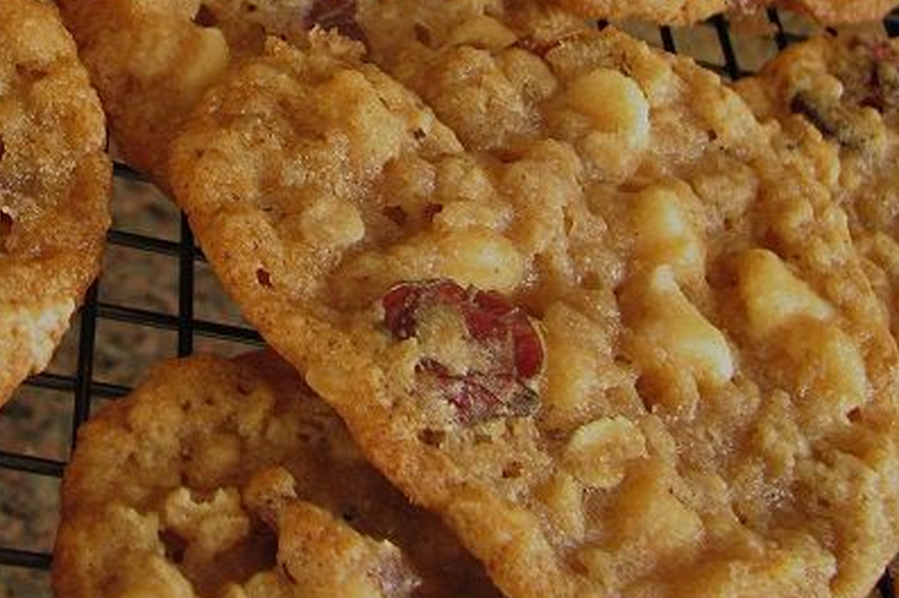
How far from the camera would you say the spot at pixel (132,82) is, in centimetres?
approx. 28.1 centimetres

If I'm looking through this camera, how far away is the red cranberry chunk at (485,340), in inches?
approx. 9.8 inches

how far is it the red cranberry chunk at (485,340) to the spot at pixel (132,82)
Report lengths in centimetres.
approx. 5.4 centimetres

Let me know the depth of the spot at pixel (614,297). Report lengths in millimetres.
approx. 267 millimetres

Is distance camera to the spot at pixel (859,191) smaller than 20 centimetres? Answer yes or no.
no

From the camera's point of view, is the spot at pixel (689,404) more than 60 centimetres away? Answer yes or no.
no

